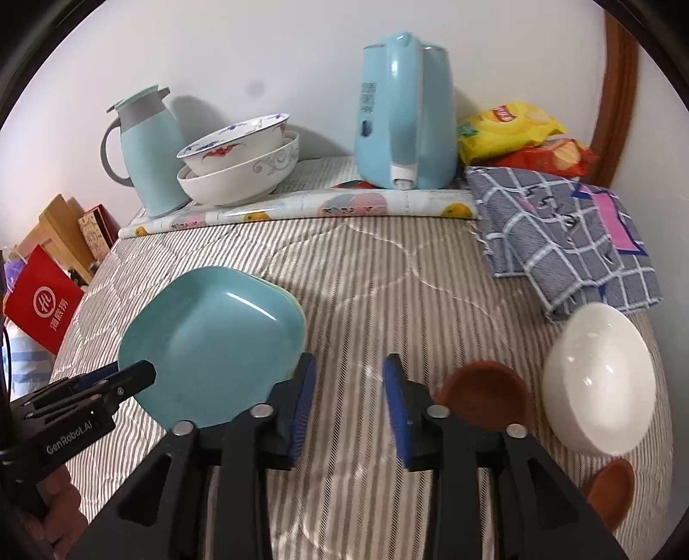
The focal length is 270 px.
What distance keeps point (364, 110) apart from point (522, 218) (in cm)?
22.1

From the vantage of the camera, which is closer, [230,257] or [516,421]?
[516,421]

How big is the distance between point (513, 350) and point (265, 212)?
0.313 m

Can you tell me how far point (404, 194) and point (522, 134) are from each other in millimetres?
213

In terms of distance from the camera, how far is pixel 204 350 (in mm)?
196

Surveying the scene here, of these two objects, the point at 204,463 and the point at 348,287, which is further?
the point at 348,287

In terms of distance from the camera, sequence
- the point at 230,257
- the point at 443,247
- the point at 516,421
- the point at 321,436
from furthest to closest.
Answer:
the point at 230,257, the point at 443,247, the point at 321,436, the point at 516,421

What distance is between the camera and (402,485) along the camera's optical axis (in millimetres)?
145

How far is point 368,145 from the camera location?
29.6cm

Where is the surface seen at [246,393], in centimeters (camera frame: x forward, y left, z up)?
(17.1, 7.4, -7.1)

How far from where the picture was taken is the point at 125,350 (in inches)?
6.27

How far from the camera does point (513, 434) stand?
0.062m

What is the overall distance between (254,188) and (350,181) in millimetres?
142

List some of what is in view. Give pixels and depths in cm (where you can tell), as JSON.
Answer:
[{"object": "white bowl", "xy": [599, 379]}, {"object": "grey checked cloth", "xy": [560, 233], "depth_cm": 21.6}]

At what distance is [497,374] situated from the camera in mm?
161

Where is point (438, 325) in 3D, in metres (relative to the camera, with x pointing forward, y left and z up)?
(0.217, -0.075, -0.027)

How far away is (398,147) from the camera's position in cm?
23.8

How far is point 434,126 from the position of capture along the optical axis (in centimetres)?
25.5
